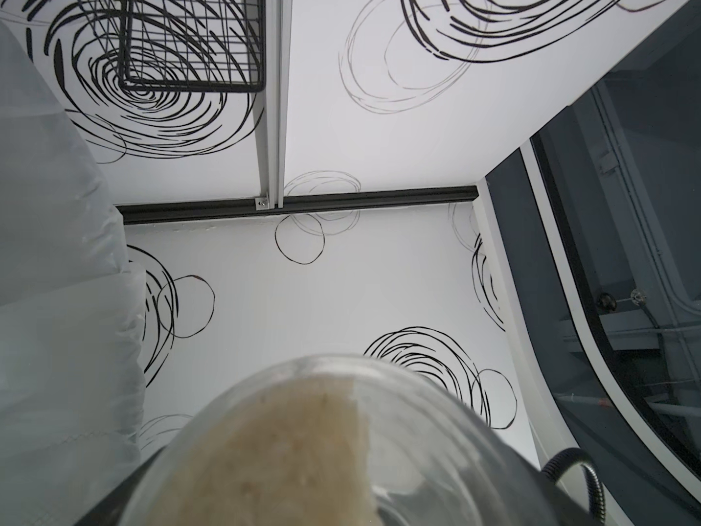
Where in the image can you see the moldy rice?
[286, 462]

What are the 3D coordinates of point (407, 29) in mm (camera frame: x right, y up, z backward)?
(69, 271, -411)

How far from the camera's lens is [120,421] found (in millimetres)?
192

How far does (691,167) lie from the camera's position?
1961 mm

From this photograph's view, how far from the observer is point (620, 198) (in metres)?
1.98

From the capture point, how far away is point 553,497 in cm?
7.4

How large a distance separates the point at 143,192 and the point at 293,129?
1.104 feet

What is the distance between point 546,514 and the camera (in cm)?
7.2

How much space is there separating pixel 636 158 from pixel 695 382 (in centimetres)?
110.9

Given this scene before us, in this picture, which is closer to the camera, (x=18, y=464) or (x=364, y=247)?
(x=18, y=464)

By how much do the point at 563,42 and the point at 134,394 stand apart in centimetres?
63.3

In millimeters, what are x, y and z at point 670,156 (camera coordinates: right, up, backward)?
(1789, 560, -1954)

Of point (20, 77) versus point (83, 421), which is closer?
point (20, 77)

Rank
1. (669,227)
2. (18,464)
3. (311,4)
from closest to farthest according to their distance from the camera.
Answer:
(18,464), (311,4), (669,227)

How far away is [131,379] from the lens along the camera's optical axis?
0.20 m

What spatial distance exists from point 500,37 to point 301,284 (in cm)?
53.0

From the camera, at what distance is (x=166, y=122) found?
0.47 meters

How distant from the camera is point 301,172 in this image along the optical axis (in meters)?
0.66
